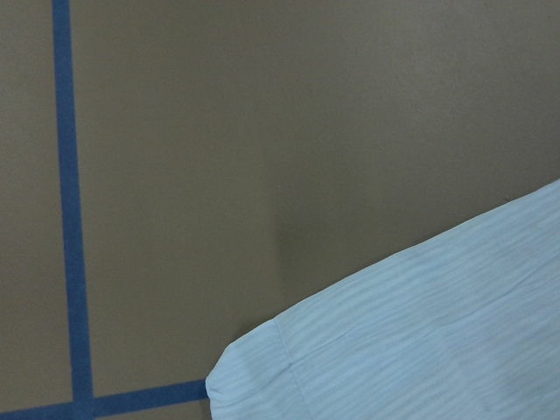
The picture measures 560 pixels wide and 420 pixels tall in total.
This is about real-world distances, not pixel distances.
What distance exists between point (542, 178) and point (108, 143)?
267 millimetres

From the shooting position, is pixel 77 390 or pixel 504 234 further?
pixel 504 234

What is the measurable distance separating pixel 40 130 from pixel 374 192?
0.20 metres

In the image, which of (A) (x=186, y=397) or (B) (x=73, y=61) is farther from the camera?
(B) (x=73, y=61)

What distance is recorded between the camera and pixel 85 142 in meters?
0.23

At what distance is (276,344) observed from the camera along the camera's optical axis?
0.22 m

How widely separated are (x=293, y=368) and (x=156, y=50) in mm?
201

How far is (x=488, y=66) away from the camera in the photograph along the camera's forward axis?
0.27 m

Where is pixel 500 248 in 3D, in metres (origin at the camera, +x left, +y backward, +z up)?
(-0.134, -0.248, -0.022)

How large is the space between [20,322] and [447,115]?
27.4 centimetres

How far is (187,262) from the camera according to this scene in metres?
0.23

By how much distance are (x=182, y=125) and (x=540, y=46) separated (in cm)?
24.6

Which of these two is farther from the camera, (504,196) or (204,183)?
(504,196)

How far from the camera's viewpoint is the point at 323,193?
0.24 meters

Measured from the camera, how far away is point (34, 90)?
9.13 inches

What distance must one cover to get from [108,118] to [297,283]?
14.4 cm

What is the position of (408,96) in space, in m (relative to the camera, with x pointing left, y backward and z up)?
(-0.081, -0.258, 0.073)

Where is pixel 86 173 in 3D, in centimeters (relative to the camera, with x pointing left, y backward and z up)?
(10.9, -22.8, 2.2)

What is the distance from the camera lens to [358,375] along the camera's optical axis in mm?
225

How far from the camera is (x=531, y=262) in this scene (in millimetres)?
248

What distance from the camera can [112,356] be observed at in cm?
21.4
